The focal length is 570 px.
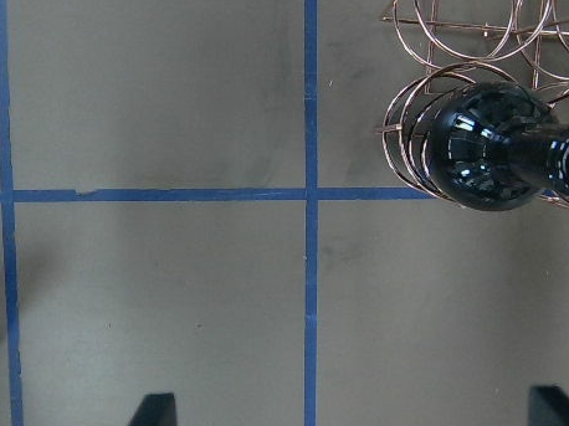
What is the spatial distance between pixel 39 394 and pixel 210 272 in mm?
177

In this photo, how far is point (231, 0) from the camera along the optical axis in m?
0.45

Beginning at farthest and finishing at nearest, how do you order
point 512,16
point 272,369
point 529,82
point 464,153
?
point 272,369 → point 529,82 → point 512,16 → point 464,153

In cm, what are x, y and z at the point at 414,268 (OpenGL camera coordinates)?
(10.8, -4.7, -47.7)

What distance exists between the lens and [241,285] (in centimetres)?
48.1

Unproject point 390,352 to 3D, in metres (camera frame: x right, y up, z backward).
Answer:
(0.090, -0.117, -0.487)

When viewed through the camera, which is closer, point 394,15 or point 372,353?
point 394,15

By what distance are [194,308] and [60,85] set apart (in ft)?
0.69

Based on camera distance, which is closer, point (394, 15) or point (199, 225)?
point (394, 15)

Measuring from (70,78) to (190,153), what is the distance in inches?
4.36

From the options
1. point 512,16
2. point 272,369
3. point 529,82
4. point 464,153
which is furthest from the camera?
point 272,369

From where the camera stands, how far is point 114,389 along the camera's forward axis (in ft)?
1.62

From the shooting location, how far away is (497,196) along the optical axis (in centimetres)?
29.5

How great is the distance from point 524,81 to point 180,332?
1.148 feet

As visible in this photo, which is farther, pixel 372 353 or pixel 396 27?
pixel 372 353

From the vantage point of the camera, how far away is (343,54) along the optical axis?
0.45 m

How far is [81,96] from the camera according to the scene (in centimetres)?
46.0

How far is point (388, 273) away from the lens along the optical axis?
47.8 centimetres

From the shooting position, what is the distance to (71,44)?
45.5 cm

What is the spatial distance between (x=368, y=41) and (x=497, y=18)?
0.350 ft

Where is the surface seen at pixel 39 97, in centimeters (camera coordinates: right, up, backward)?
(-19.5, 9.2, -46.1)

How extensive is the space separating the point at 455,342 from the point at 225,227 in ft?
0.71

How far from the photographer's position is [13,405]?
0.50 meters
